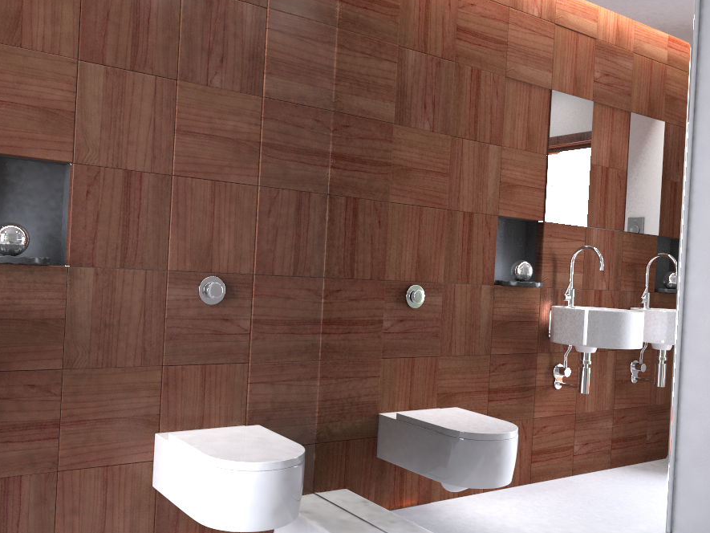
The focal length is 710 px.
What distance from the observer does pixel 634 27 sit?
5.45 ft

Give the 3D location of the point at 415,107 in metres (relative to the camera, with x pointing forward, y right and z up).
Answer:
(2.31, 0.19, 0.51)

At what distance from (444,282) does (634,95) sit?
772mm

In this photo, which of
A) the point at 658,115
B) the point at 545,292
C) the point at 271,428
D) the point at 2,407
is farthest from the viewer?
the point at 271,428

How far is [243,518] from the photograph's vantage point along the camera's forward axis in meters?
1.99

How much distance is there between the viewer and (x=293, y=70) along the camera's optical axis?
8.58 ft

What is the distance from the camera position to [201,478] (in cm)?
204

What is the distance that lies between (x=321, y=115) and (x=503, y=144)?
36.1 inches

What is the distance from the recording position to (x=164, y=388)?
7.78ft

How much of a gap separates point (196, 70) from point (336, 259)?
826 millimetres

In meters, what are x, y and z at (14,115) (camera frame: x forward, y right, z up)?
(2.10, -1.00, 0.45)

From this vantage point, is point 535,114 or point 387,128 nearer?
point 535,114

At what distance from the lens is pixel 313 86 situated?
2.67 m

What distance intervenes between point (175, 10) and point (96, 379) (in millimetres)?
1233

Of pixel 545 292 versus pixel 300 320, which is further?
pixel 300 320

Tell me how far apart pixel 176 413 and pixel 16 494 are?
526 mm

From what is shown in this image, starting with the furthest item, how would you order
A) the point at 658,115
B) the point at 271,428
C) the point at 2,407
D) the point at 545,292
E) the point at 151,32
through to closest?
the point at 271,428 > the point at 151,32 > the point at 2,407 > the point at 545,292 > the point at 658,115

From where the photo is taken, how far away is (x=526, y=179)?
1908mm

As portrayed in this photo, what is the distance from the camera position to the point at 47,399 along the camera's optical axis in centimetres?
217

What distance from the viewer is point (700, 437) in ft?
4.93

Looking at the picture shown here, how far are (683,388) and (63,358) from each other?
1.74 m

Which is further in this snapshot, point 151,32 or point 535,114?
point 151,32

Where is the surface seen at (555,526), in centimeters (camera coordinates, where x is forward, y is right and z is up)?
(177, 50, -65)
